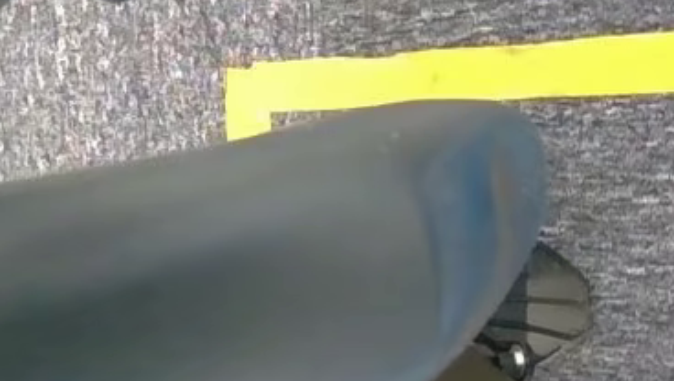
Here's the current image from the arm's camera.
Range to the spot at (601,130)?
550 mm
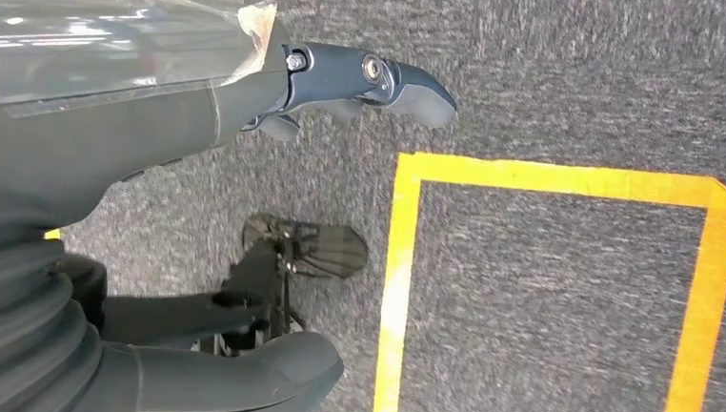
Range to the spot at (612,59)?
575 mm
